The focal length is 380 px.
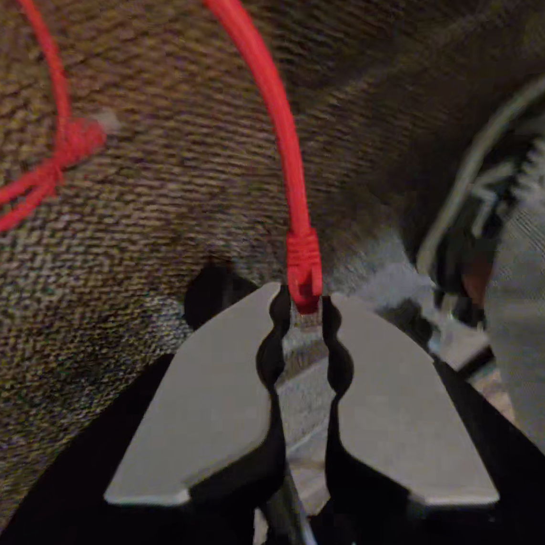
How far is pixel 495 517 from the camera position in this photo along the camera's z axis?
2.08 inches

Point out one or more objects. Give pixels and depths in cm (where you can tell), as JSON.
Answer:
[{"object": "shoe", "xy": [514, 169], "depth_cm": 42.0}, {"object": "red ethernet cord", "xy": [303, 266]}]

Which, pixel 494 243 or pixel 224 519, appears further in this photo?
pixel 494 243

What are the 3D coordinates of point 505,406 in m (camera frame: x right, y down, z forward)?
(0.788, 0.453, 1.163)

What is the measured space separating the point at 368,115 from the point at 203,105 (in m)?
0.156

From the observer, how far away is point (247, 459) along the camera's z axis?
0.219 feet

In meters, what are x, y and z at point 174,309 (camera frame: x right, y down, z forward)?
(-0.089, 0.039, 0.373)

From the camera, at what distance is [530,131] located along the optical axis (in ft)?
1.383

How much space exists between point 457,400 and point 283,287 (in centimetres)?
6.7

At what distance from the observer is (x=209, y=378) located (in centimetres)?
8.8

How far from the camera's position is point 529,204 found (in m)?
0.332

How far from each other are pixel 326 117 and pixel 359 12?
0.075m

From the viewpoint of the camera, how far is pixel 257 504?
0.069 m

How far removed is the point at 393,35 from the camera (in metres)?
0.339

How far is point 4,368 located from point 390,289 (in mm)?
442

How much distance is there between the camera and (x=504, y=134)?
0.437 meters
